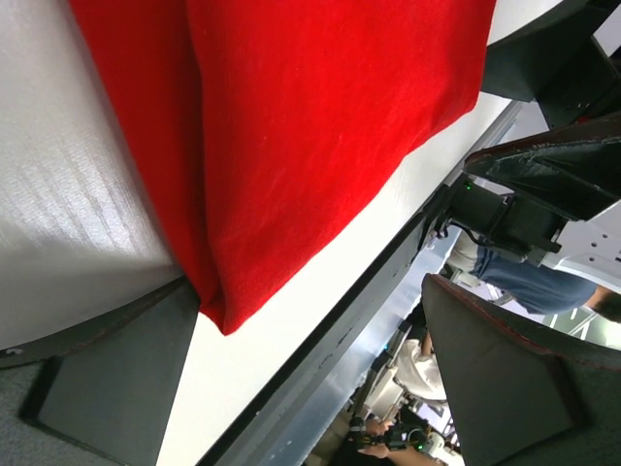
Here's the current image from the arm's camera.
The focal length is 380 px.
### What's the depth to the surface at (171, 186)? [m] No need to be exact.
Around 0.11 m

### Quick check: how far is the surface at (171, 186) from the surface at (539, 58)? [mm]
Around 265 mm

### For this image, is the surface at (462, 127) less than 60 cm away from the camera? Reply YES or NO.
YES

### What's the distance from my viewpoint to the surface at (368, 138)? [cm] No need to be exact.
Around 16 cm

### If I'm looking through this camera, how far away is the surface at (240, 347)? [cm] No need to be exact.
Around 22 cm

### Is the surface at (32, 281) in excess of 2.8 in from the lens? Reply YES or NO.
YES

